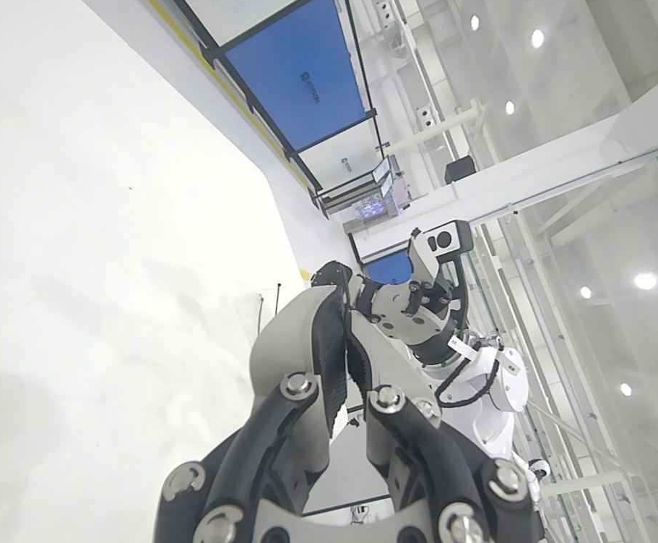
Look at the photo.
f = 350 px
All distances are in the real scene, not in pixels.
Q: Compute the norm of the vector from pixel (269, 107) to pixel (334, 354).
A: 112.5 inches
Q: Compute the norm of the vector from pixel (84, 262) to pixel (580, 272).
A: 185.0 inches
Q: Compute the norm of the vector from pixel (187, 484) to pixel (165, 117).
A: 19.3 inches
